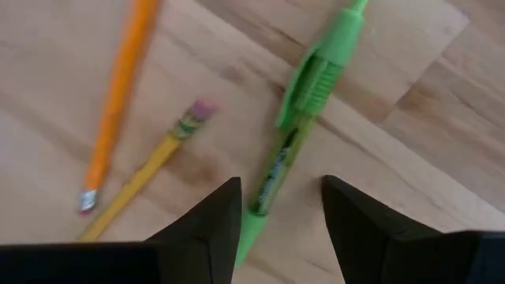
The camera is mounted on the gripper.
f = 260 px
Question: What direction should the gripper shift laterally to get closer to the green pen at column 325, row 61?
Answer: right

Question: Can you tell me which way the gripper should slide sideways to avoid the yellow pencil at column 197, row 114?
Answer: right

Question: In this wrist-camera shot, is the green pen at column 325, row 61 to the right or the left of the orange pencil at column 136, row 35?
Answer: right

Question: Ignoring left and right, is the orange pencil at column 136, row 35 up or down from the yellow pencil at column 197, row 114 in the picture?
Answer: up

